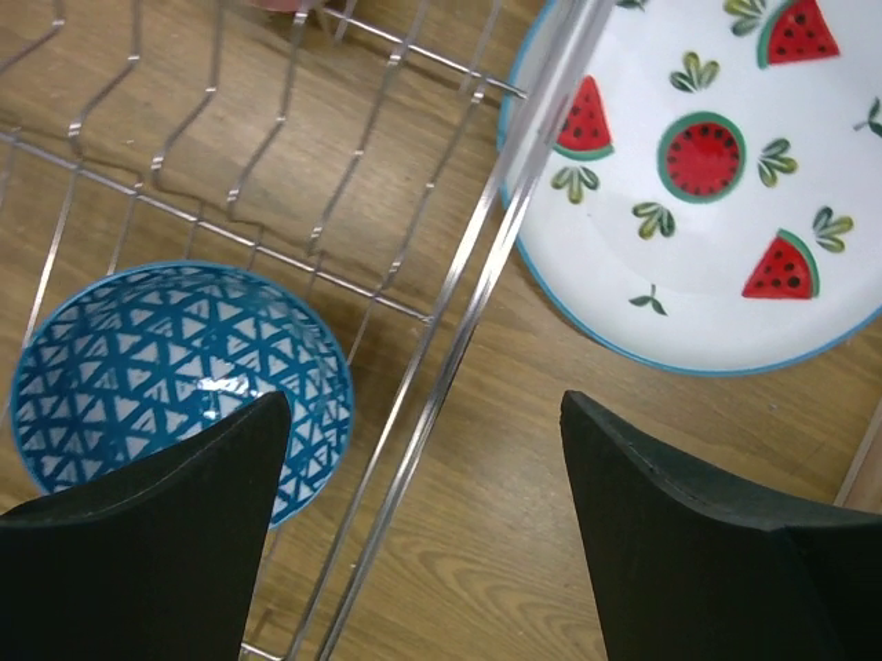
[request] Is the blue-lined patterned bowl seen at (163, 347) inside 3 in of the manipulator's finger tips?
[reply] No.
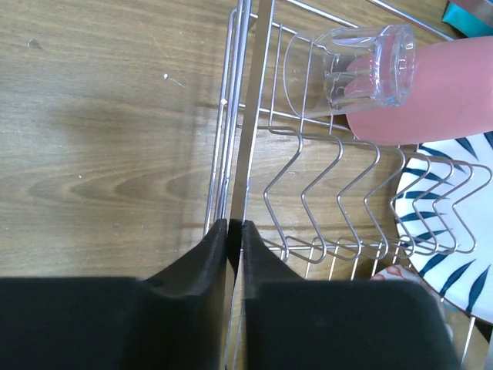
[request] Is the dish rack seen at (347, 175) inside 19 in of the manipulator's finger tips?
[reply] Yes.
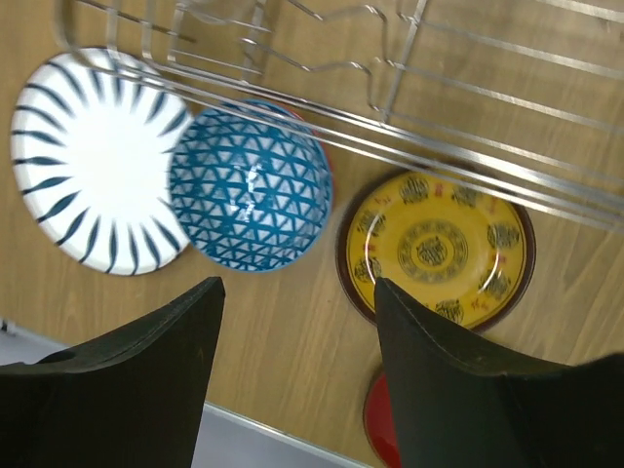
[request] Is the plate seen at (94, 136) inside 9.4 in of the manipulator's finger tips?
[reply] No.
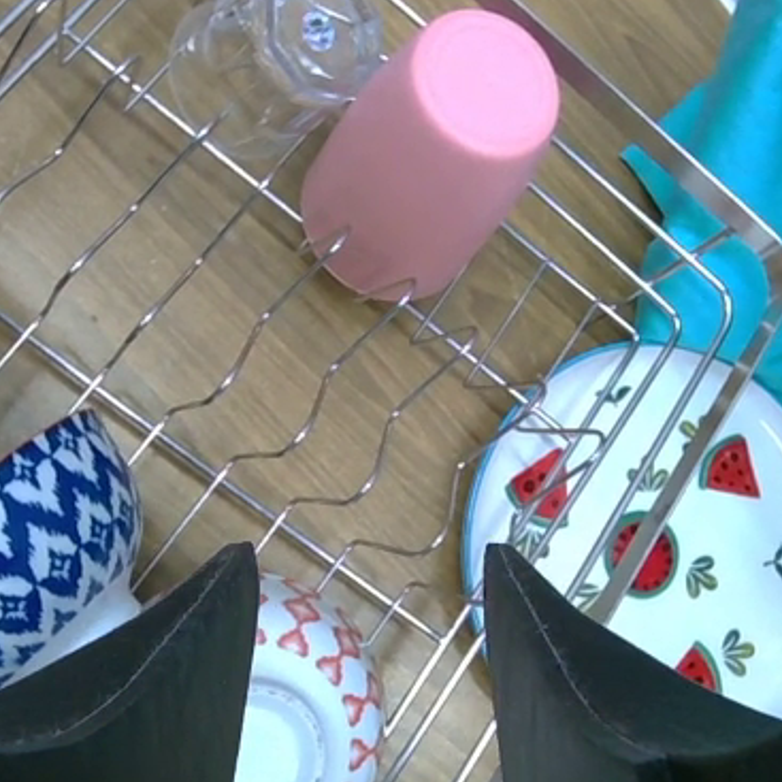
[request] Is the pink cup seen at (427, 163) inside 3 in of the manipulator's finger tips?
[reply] No.
